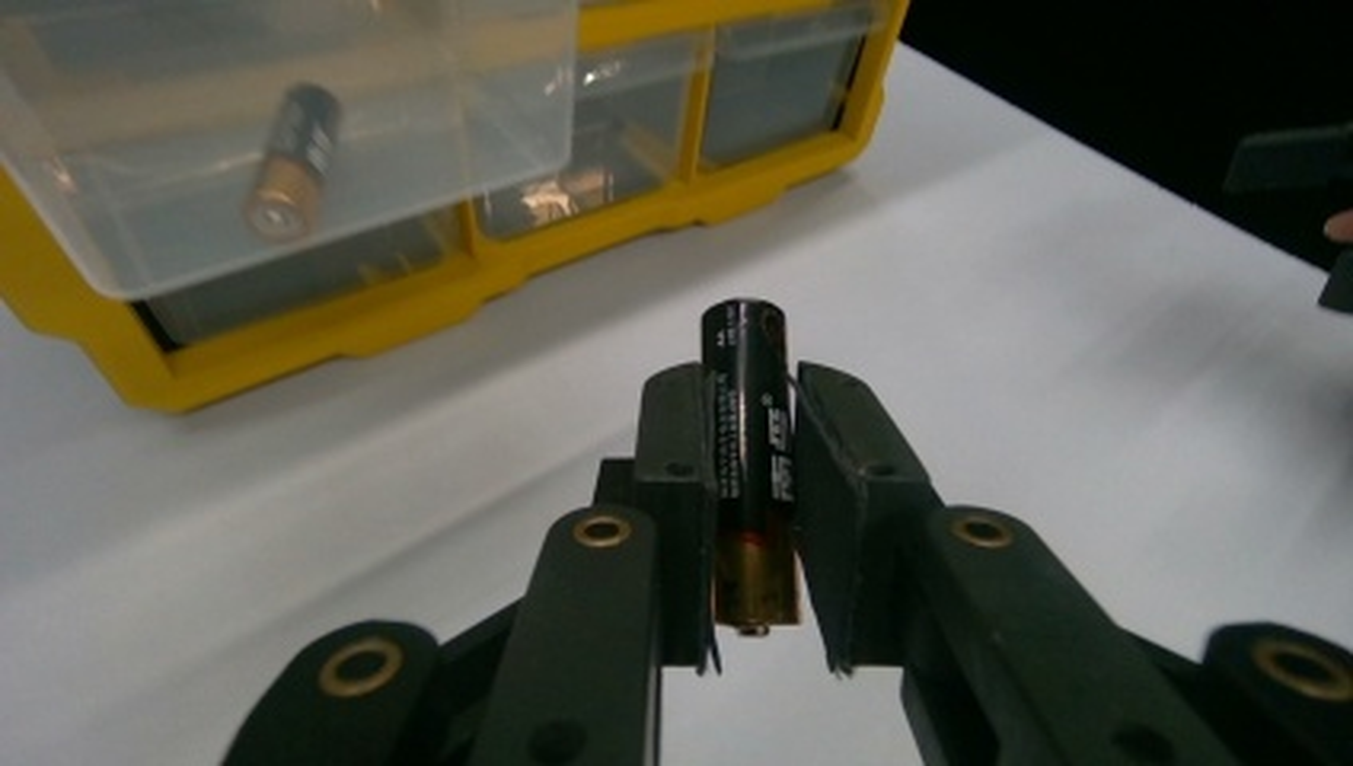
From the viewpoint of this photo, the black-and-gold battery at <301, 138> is 14.5 centimeters away.
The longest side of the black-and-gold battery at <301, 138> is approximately 3.5 centimeters.
